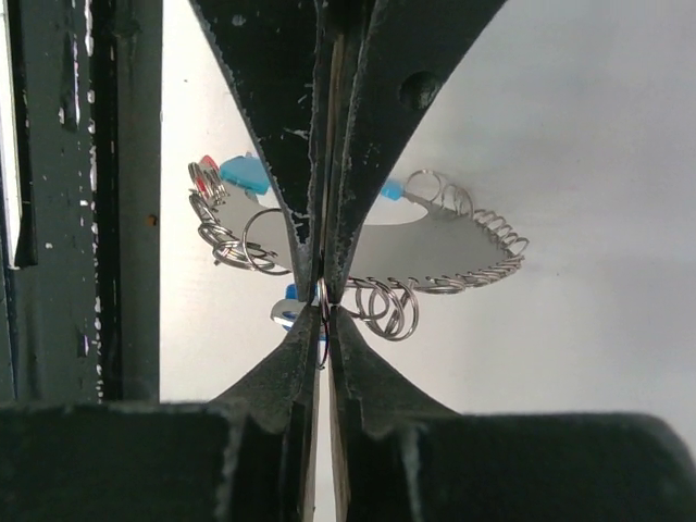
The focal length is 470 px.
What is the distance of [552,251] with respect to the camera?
31.0cm

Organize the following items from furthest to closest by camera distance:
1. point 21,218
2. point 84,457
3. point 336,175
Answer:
point 21,218 > point 336,175 > point 84,457

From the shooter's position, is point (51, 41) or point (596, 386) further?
point (596, 386)

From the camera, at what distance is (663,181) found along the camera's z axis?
30.0cm

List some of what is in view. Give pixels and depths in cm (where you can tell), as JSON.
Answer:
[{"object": "black mounting rail", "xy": [60, 216], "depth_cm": 29.2}, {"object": "dark-blue key", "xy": [290, 309]}]

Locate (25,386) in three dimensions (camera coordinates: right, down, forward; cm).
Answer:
(-23.0, 9.0, 32.1)

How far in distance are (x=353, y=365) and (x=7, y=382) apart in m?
0.336

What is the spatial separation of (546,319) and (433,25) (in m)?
0.285

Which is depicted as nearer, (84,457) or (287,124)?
(84,457)

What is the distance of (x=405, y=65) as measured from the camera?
82mm

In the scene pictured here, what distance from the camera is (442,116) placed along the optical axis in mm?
285

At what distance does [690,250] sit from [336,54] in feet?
1.062

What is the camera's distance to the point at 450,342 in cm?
32.4

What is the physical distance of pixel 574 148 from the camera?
0.293 m

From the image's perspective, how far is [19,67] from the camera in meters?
0.270

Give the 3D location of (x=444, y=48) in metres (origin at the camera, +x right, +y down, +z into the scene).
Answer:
(0.016, -0.036, 0.080)

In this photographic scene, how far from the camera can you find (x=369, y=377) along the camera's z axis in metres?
0.089

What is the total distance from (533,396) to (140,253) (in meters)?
0.293
